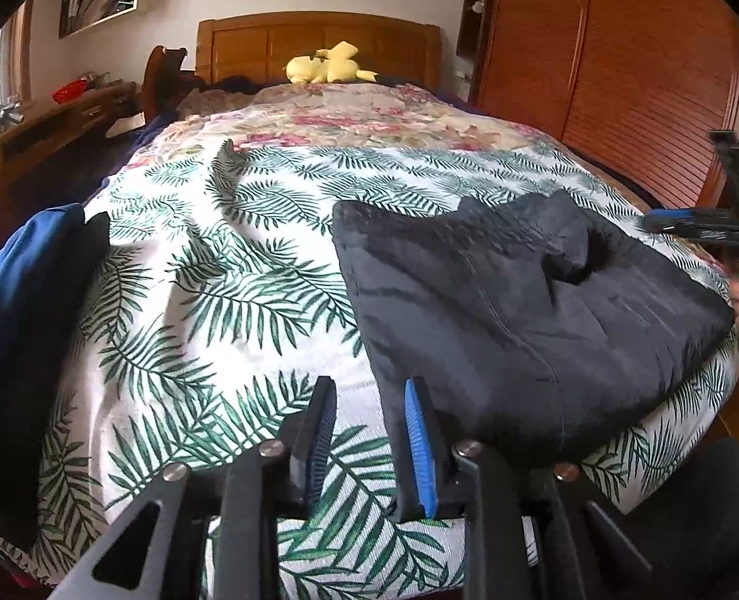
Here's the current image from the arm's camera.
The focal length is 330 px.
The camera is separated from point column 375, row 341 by 18.8 cm.
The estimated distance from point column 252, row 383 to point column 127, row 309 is 14.7 cm.
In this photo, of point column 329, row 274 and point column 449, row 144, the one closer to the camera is point column 329, row 274.
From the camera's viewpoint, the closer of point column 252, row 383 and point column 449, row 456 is point column 449, row 456.
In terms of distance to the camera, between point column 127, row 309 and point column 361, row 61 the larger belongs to point column 361, row 61.
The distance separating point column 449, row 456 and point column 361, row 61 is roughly 198.4 cm.
